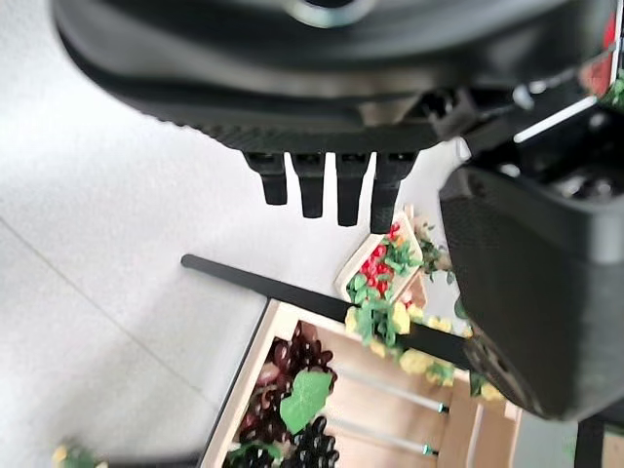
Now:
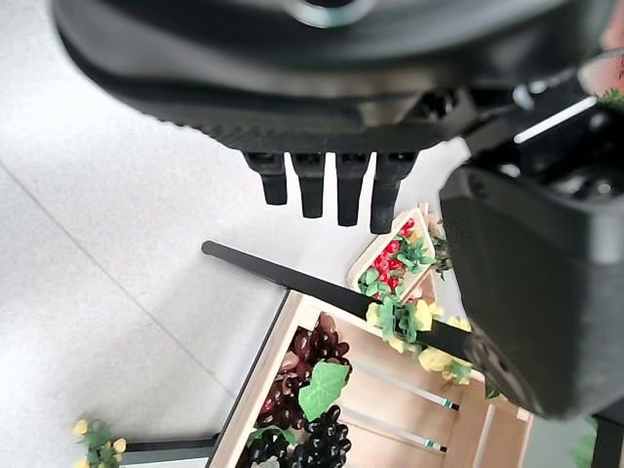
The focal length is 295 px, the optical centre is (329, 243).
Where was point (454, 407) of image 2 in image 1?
[444, 409]
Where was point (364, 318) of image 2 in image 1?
[344, 324]
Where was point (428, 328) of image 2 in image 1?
[407, 330]
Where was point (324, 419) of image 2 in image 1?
[309, 431]
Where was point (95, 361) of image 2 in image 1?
[71, 385]
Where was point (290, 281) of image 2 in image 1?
[274, 292]
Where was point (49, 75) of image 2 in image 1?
[14, 92]
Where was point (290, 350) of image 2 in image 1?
[268, 361]
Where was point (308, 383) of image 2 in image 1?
[289, 395]
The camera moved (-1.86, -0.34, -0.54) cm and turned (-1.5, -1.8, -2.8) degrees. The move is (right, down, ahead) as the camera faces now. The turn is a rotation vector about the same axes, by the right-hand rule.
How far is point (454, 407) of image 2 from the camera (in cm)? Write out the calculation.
In image 1: (444, 409)
Lens distortion: small
Corrected for the turn = (444, 409) rotated by (1.5, 1.8, 2.8) degrees = (445, 407)
Parallax in x = 445 - 454 = -9 px, too small to triangulate
Depth ≈ 48.6 cm
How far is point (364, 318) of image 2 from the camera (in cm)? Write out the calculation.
In image 1: (344, 324)
Lens distortion: small
Corrected for the turn = (344, 324) rotated by (1.5, 1.8, 2.8) degrees = (349, 317)
Parallax in x = 349 - 364 = -15 px
Pixels from centre = 349 - 329 = 20 px
Depth = (focal length × move right - pixels from centre × move ahead) / parallax = (295 × (-1.86) - 20 × (-0.54)) / (-15) = (-548.7 - (-10.8)) / (-15) = -537.9 / (-15) = 35.9 cm
